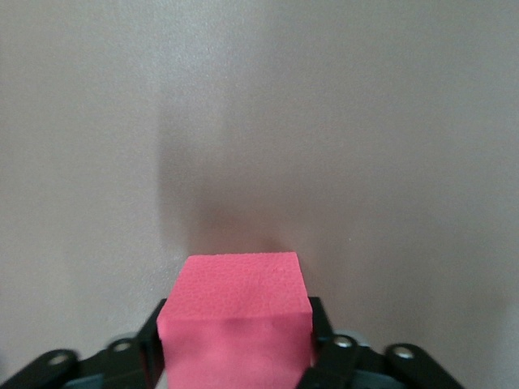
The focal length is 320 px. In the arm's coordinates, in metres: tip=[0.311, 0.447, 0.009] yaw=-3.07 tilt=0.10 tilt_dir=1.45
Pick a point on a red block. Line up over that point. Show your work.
Red block: at (235, 319)
Going straight down, the gripper lands at: (240, 309)
Offset right in the image ≈ 0.003 m
Offset up in the image ≈ 0.027 m, ignoring height (the point only appears below the landing spot because of the viewpoint)
Image right, in the arm's axes = (cos(yaw), sin(yaw)) = (cos(-3.07), sin(-3.07)) = (-0.997, -0.072)
Image up, in the arm's axes = (-sin(yaw), cos(yaw)) = (0.072, -0.997)
Move = offset right · image right + offset up · image up = 0.003 · (-0.997, -0.072) + 0.027 · (0.072, -0.997) = (-0.001, -0.027) m
Target = tip + move = (0.311, 0.447) + (-0.001, -0.027) = (0.310, 0.420) m
Length of the move = √((-0.001)² + (-0.027)²) = 0.027 m
Already lined up (within 0.02 m)? 0.027 ≥ 0.02, so no
